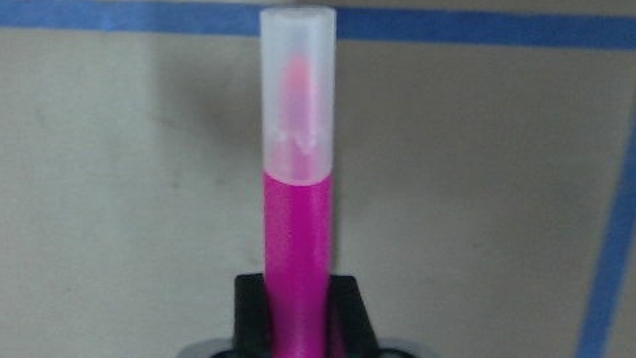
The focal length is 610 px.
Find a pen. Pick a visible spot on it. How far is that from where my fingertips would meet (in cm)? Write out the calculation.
Where the fingertips would meet: at (295, 313), depth: about 16.0 cm
Pen: at (298, 35), depth: about 13.6 cm
Ahead = object depth - fingertip depth = 13.6 - 16.0 = -2.4 cm
Right of the fingertips: about -0.1 cm
Down from the fingertips: about -7.0 cm
Total distance = sqrt(ahead^2 + right^2 + down^2) = sqrt((-2.4)^2 + (-0.1)^2 + (-7.0)^2) = 7.4 cm
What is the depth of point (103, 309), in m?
0.220
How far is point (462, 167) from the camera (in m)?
0.197
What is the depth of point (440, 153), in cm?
19.6
